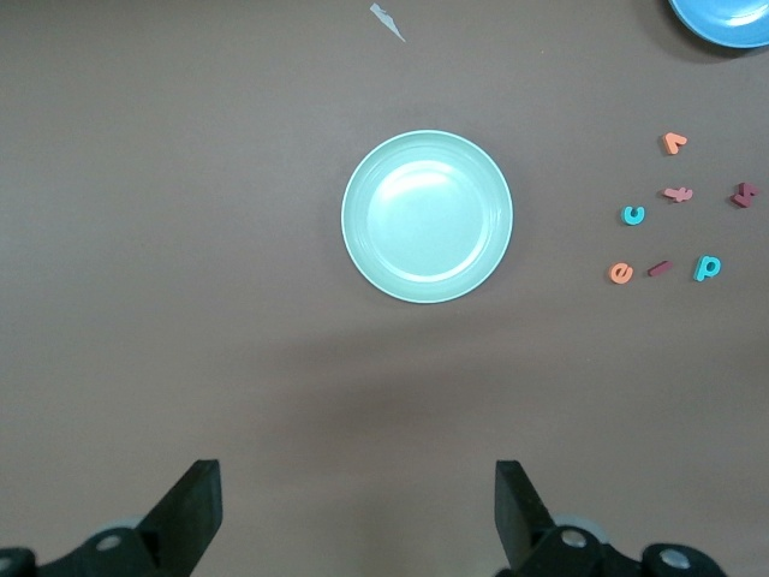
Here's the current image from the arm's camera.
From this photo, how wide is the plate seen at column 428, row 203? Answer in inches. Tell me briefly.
The real width of the plate seen at column 428, row 203 is roughly 7.7 in.
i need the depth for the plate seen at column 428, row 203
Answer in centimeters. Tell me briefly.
The distance from the camera to the plate seen at column 428, row 203 is 55.3 cm.
